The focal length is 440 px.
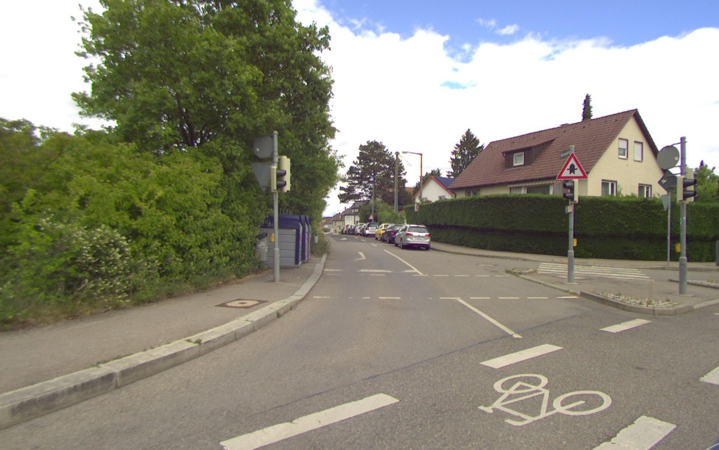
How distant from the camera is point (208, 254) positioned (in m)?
9.95

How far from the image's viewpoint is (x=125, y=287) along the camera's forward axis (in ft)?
24.4

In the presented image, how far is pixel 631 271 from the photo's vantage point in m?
16.0

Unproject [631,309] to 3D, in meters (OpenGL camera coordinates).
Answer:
(5.25, -1.58, -8.41)

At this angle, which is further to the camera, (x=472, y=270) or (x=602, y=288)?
(x=472, y=270)

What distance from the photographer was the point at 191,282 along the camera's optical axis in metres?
9.07

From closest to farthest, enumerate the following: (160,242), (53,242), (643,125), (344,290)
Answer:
(53,242), (160,242), (344,290), (643,125)

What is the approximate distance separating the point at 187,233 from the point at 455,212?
21.7 metres

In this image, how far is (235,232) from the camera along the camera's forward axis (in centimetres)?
1114

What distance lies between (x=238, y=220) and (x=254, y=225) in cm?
113

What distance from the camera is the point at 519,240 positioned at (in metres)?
23.5

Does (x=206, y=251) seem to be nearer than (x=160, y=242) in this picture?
No

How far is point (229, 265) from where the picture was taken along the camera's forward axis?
34.5 ft

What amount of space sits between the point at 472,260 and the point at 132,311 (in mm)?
14143

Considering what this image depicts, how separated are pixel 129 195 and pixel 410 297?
5.93m

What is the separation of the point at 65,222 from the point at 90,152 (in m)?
2.63

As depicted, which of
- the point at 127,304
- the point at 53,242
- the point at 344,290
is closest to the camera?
the point at 53,242

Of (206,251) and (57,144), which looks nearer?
(57,144)

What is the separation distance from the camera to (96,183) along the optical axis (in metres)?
7.76

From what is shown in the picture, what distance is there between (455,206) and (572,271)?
43.7 feet

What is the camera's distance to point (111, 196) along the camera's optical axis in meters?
7.44

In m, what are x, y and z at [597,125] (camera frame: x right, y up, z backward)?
(17.17, 6.91, -31.58)

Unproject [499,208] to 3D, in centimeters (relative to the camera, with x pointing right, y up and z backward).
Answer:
(762, 85, -2393)
